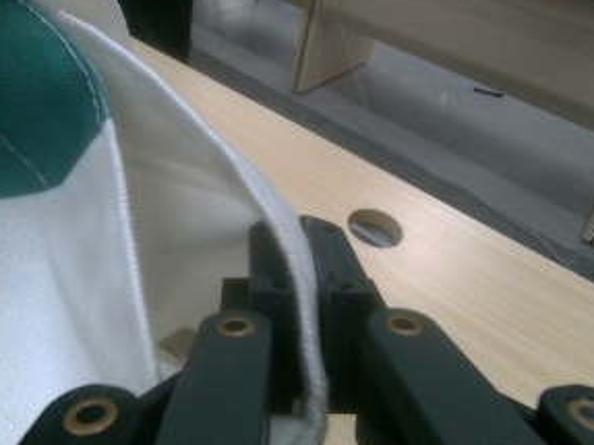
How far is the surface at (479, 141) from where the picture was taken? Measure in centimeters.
approximately 197.1 cm
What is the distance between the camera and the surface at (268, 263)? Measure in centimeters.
approximately 8.8 cm
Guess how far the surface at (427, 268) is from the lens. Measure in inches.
approximately 15.5 in
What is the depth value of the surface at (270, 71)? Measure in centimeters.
approximately 208.6 cm
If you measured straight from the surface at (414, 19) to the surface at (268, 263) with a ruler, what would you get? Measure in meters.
approximately 1.667 m
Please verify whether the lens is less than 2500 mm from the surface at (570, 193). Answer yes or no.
yes
